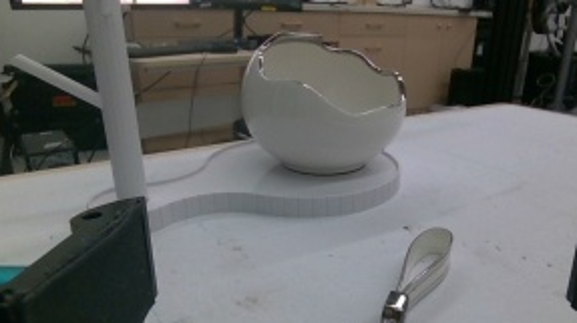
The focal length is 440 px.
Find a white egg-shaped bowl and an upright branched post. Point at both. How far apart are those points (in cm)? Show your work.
White egg-shaped bowl: pixel (324, 103), depth ≈ 30.7 cm
Upright branched post: pixel (113, 73), depth ≈ 26.0 cm
Gap in the image plane ≈ 12.7 cm
Depth gap = 30.7 - 26.0 = 4.7 cm
Total distance = sqrt(gap in the image plane^2 + depth gap^2) = sqrt(12.7^2 + 4.7^2) = 13.5 cm
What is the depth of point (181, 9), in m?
1.723
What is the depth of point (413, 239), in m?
0.285
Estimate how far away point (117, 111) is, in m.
0.270
